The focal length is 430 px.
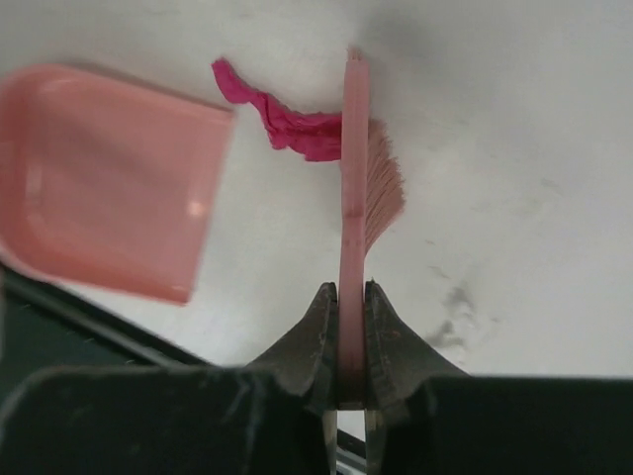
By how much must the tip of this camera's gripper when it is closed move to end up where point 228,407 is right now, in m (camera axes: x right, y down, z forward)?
(-0.020, -0.006, -0.115)

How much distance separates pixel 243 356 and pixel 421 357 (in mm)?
286

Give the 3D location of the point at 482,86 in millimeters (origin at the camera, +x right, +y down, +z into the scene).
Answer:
(101, -92, 252)

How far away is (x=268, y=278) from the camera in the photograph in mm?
317

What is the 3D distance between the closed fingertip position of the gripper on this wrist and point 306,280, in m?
0.17

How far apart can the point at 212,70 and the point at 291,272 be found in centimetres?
14.2

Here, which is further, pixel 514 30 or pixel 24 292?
pixel 24 292

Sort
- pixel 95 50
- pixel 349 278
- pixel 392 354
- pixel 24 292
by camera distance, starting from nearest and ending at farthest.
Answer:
pixel 392 354, pixel 349 278, pixel 95 50, pixel 24 292

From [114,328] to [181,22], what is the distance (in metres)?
0.23

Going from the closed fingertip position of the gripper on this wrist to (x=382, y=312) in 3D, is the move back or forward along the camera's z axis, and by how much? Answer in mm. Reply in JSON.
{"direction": "back", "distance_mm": 38}

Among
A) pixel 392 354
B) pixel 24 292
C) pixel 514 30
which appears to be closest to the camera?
pixel 392 354

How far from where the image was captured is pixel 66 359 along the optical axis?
0.36 m

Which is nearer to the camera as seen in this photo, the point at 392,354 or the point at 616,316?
the point at 392,354

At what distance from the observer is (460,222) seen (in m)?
0.28

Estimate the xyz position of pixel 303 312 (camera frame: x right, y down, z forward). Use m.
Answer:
(-0.009, 0.057, 0.325)

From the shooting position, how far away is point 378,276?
12.09 inches

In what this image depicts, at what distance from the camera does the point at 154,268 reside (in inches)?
12.71

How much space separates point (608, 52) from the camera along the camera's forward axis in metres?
0.24

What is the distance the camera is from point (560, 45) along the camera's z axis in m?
0.24

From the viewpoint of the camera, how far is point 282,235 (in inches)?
11.90

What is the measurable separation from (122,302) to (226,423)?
0.34 metres

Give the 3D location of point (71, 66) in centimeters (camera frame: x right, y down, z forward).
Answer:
(-14.8, -10.4, 27.4)

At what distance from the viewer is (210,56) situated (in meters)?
0.26

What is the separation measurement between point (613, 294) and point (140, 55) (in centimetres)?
35.9

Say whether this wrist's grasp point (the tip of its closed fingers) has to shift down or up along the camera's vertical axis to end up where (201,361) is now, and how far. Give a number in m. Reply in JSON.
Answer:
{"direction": "down", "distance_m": 0.081}

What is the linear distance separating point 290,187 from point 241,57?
0.08 m

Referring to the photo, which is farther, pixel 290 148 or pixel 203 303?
pixel 203 303
